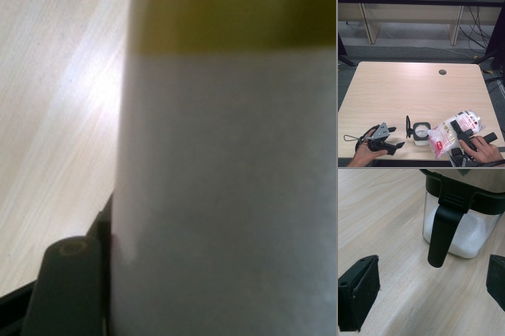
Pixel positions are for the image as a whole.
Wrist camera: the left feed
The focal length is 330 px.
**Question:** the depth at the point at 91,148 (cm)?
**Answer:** 32.8

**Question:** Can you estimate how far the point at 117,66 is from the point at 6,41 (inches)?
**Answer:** 4.9

